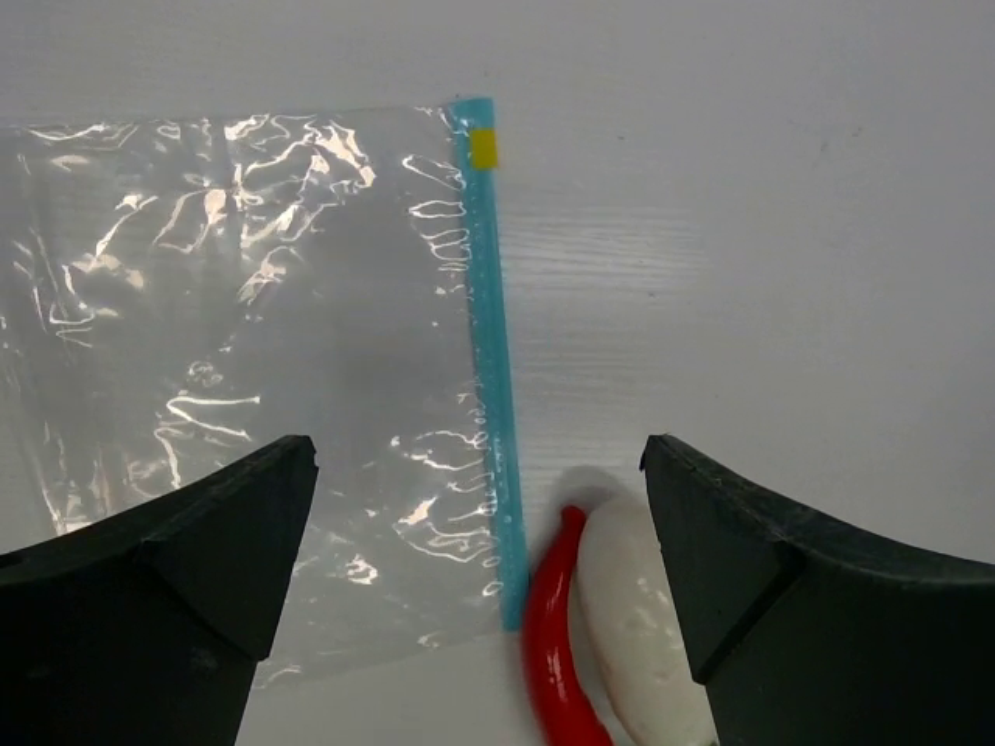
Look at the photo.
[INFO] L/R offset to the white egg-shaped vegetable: Right: 5.7 centimeters.
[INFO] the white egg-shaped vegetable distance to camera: 24.3 centimeters.
